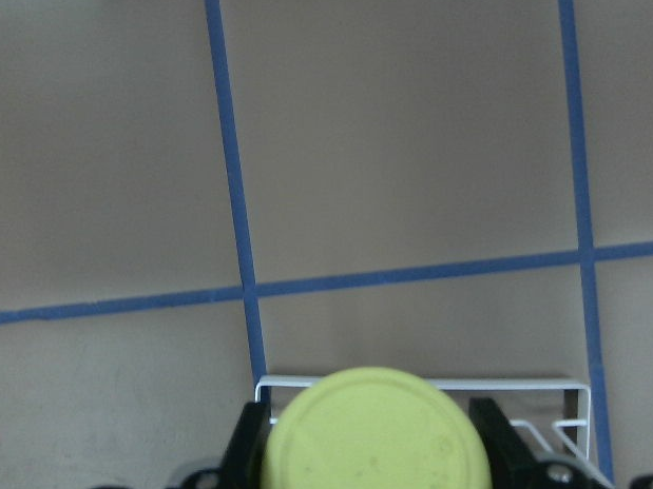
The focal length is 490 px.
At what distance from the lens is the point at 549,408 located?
0.341 metres

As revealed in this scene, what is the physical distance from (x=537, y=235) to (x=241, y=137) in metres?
0.215

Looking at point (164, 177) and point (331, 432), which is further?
point (164, 177)

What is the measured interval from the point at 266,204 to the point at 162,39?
0.435 ft

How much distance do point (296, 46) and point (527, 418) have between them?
30.4cm

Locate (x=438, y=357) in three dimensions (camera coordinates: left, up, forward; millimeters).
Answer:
(-78, -79, 342)

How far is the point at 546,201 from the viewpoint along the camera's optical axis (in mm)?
336

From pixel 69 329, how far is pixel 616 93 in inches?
16.25

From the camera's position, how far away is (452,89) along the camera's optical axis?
33.4 cm

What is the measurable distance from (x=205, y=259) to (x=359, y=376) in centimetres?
22.9

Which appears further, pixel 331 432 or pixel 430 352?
pixel 430 352

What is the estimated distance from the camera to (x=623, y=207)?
1.098 ft

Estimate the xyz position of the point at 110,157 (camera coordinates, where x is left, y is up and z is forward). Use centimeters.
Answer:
(15.0, 6.0, 34.1)

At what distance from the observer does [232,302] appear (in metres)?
0.344

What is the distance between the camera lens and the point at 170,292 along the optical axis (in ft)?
1.130

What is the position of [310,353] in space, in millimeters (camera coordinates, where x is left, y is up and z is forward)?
(11, -77, 344)

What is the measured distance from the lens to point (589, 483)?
0.341ft

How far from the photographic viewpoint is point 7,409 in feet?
1.151

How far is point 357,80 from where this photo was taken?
1.098ft

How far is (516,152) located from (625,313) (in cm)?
13.6

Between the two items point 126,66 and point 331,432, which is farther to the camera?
point 126,66
